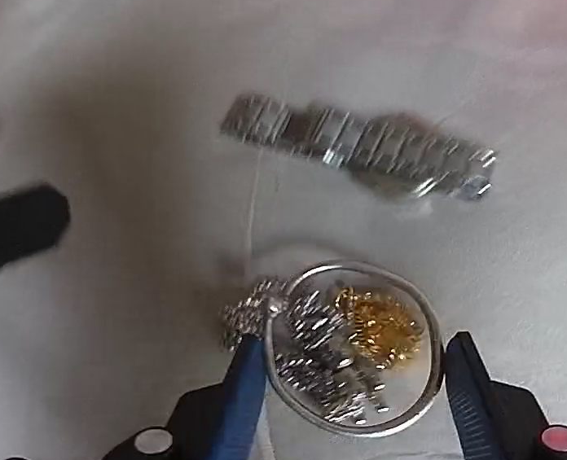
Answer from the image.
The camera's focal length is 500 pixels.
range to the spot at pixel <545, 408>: 11.8 cm
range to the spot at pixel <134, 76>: 21.6 cm
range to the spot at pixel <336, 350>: 14.0 cm
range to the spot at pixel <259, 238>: 16.4 cm
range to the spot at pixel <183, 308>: 16.0 cm
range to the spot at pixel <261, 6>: 21.5 cm
